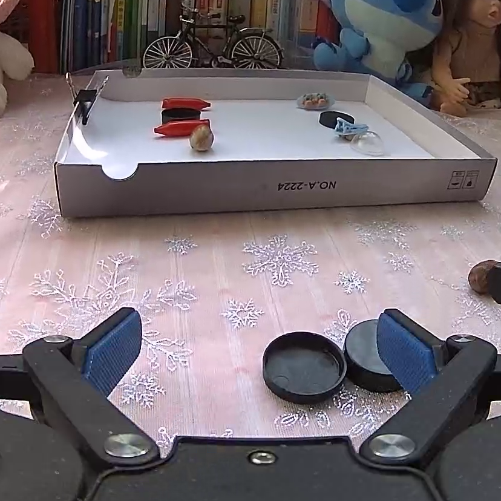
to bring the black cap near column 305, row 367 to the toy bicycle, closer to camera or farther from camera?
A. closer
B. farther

B. farther

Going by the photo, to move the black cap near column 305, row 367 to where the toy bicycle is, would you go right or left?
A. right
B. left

B. left

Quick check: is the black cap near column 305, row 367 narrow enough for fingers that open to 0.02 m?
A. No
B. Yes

A. No

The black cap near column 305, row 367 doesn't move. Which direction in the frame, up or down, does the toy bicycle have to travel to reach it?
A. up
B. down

B. down

